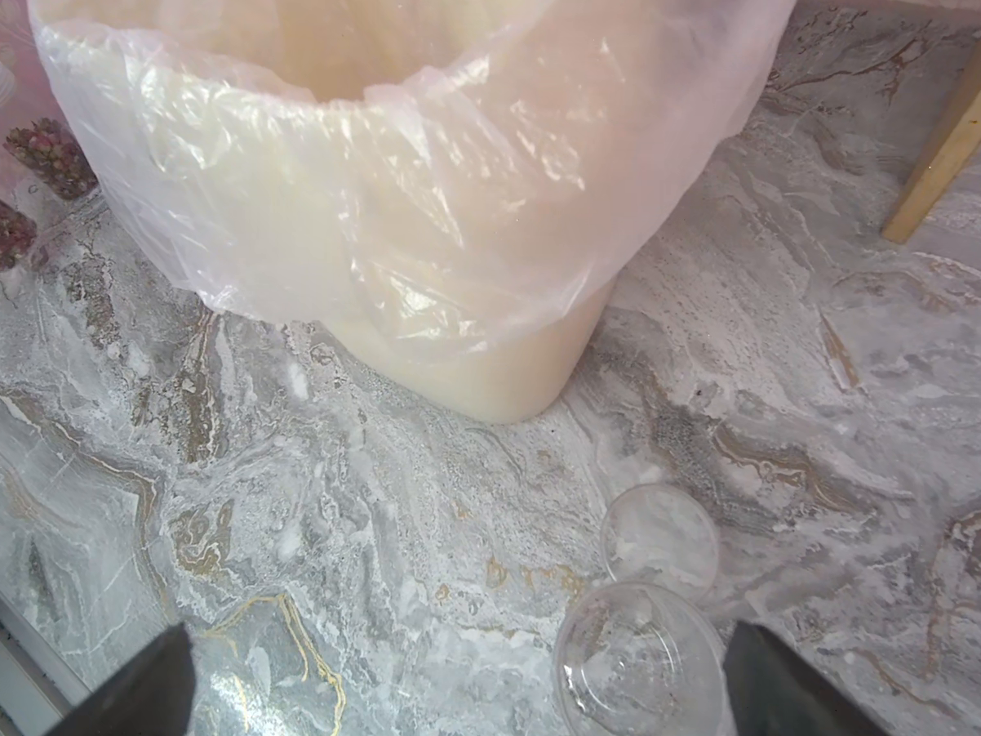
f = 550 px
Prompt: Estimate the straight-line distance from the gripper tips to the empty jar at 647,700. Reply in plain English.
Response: My estimate: 10.0 in.

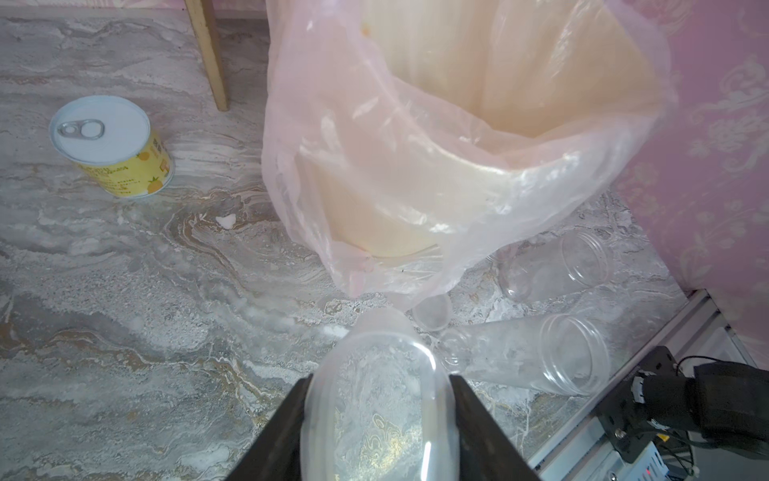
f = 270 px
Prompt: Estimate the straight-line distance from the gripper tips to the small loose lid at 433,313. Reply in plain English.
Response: My estimate: 10.9 in.

